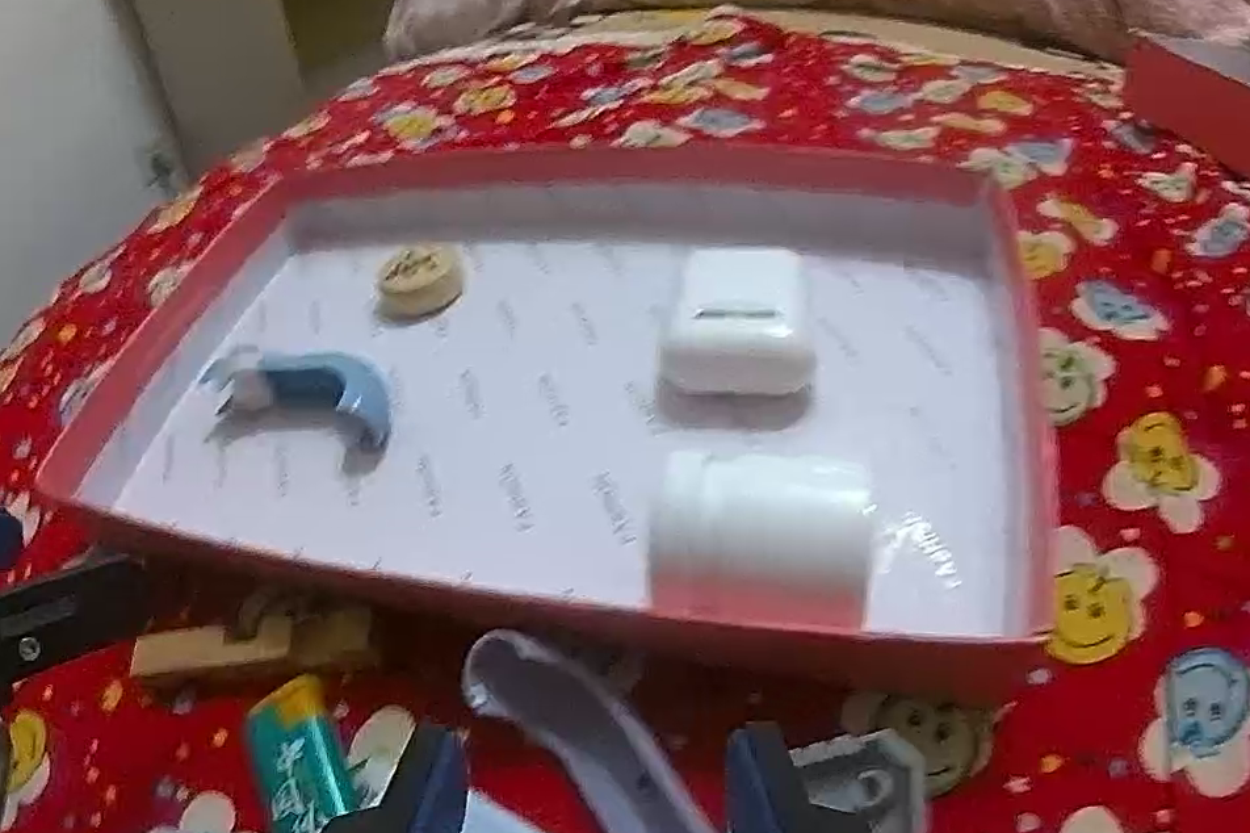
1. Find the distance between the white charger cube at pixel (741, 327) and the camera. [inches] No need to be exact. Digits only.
8
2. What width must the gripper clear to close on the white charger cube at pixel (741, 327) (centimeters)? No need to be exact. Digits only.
4
